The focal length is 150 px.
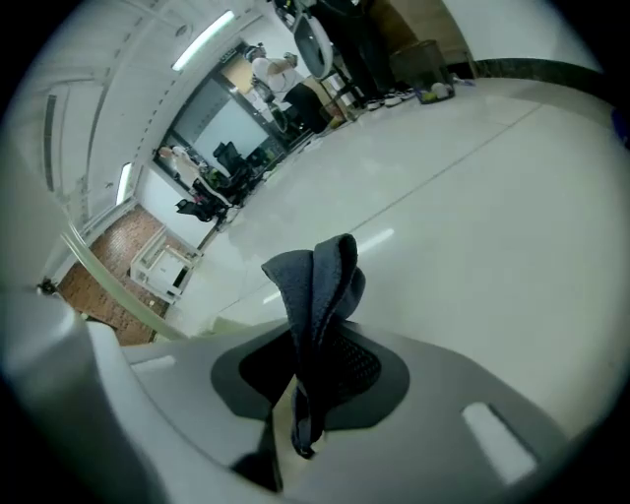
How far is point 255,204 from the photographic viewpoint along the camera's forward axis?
3.923 ft

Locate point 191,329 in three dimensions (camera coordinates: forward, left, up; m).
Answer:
(0.502, 0.558, -0.371)

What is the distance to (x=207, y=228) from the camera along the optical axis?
11.964 feet

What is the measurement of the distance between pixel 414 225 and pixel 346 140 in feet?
2.457

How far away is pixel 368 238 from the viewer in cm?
21.8

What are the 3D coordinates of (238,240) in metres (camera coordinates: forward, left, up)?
(0.781, 0.433, 0.035)

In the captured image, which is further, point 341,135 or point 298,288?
point 341,135

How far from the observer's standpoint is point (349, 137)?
2.310 ft

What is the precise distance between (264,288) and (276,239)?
0.167 metres

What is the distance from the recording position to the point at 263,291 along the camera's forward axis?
1.024 ft

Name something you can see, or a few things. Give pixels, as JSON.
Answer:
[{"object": "crumpled dark-blue cloth", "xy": [320, 285]}]

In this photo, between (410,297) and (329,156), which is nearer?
(410,297)

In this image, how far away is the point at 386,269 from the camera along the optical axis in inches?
6.77

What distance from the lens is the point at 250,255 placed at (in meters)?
0.503

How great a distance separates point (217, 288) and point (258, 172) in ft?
11.135

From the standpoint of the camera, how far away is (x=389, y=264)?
0.568ft

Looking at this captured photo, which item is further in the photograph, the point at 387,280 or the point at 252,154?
the point at 252,154

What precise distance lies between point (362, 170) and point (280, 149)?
330.4 cm
